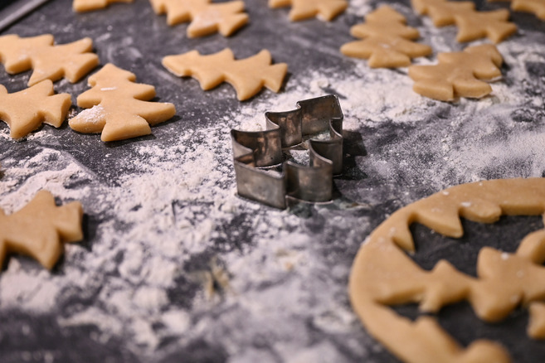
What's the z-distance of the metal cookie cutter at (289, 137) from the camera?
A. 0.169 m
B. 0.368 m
B

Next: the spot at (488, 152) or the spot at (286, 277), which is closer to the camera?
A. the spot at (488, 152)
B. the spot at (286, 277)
B

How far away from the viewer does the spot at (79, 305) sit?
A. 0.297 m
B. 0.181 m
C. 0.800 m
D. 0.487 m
A

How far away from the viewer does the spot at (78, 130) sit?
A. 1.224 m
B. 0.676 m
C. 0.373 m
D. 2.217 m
C

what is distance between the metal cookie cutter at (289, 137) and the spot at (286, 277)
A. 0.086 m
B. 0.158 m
A

